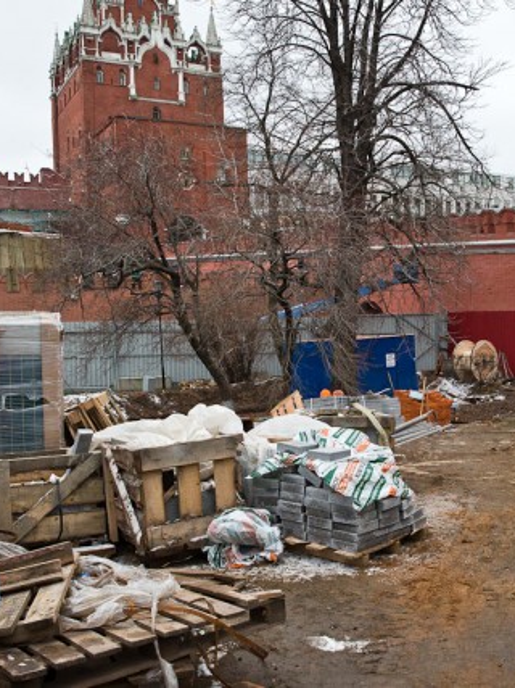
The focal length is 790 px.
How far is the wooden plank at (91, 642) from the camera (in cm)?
425.8
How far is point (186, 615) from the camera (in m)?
4.656
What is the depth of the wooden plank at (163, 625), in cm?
452.7
